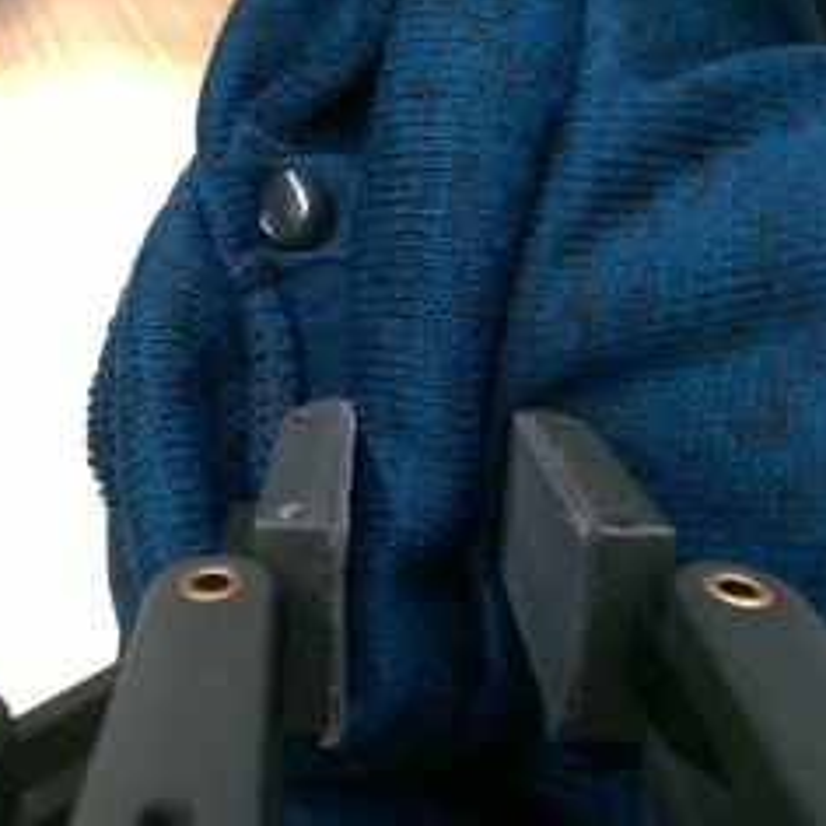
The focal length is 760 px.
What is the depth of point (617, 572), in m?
0.07
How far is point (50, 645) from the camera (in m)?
0.11
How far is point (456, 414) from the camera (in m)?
0.10
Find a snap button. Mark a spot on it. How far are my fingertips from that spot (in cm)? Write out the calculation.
Where the fingertips would meet: at (412, 449), depth ≈ 11.2 cm
Snap button: at (295, 208), depth ≈ 11.0 cm
Forward = object depth - fingertip depth = 11.0 - 11.2 = -0.2 cm
Right of the fingertips ≈ -1.7 cm
Down from the fingertips ≈ -3.5 cm
Total distance = √(forward² + right² + down²) = √((-0.2)² + (-1.7)² + (-3.5)²) = 3.9 cm
